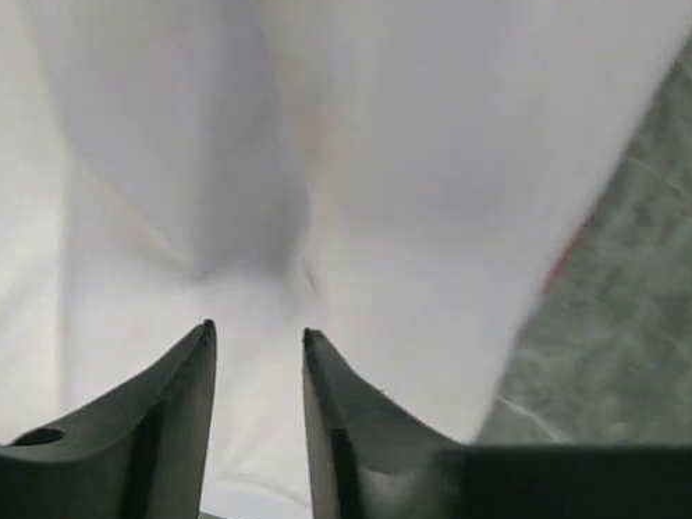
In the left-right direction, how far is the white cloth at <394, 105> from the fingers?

42 millimeters to the right

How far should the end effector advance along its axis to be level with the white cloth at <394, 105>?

73 millimeters

